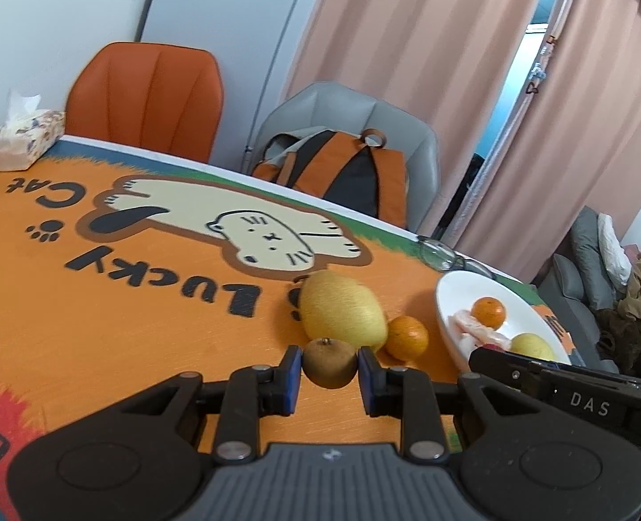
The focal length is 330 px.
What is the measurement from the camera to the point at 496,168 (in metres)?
1.46

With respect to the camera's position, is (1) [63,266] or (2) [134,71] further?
(2) [134,71]

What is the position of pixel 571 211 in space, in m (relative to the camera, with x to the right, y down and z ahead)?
(1.538, -0.326, 1.585)

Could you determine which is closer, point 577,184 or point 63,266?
point 63,266

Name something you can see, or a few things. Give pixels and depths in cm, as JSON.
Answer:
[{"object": "orange", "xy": [407, 338], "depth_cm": 26.2}, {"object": "large yellow pear", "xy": [343, 310], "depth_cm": 22.8}, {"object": "small brown fruit", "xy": [329, 363], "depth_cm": 13.3}, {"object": "counter", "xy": [112, 326], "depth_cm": 20.3}]

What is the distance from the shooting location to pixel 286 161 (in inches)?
27.19

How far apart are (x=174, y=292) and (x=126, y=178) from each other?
223 millimetres

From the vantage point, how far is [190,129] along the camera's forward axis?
0.85 metres

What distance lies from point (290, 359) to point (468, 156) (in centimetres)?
163.9

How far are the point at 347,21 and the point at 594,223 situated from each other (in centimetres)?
192.9

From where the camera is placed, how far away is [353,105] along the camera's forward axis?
0.82 meters

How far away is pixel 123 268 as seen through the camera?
0.25m

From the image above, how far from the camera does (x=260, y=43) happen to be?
843 mm

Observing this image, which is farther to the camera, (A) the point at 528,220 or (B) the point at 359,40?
(A) the point at 528,220

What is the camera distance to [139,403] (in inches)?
2.98

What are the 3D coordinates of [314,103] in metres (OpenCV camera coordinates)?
(-0.019, -0.409, 0.794)

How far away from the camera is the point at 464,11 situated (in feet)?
3.53

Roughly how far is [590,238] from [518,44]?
1.30 meters
